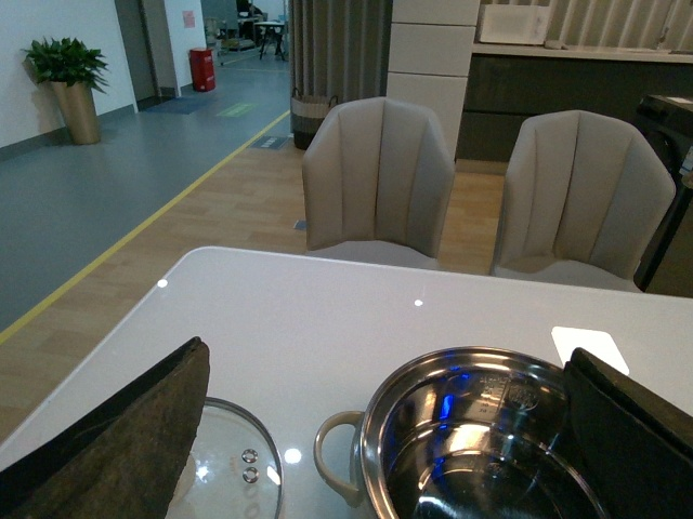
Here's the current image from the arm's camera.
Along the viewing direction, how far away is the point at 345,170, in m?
roughly 1.399 m
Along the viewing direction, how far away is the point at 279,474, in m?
roughly 0.447 m
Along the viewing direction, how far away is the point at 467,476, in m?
roughly 0.411 m
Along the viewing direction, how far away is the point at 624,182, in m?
roughly 1.269 m
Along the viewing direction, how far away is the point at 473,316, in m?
roughly 0.698 m
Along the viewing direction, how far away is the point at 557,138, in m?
roughly 1.277 m
